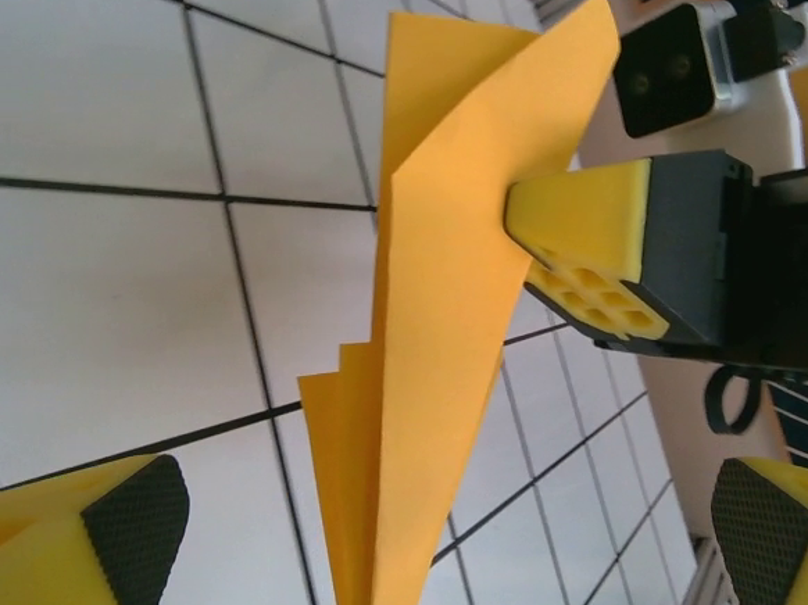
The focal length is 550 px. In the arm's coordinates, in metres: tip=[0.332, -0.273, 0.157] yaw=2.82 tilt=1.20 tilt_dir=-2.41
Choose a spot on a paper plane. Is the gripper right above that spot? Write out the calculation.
Paper plane: at (444, 336)
Going straight down, the gripper lands at: (84, 521)
Gap right in the image ~ 0.021 m
Gap up in the image ~ 0.038 m
Image right, in the arm's axes = (cos(yaw), sin(yaw)) = (cos(2.82), sin(2.82)) = (-0.949, 0.316)
Image up, in the arm's axes = (-sin(yaw), cos(yaw)) = (-0.316, -0.949)
Move = gap right * image right + gap up * image up = 0.021 * (-0.949, 0.316) + 0.038 * (-0.316, -0.949) = (-0.032, -0.029) m
Goal = tip + move = (0.332, -0.273) + (-0.032, -0.029) = (0.300, -0.302) m
Distance to move = sqrt((-0.032)**2 + (-0.029)**2) = 0.043 m
Lined up (within 0.02 m)? 0.043 >= 0.02, so no
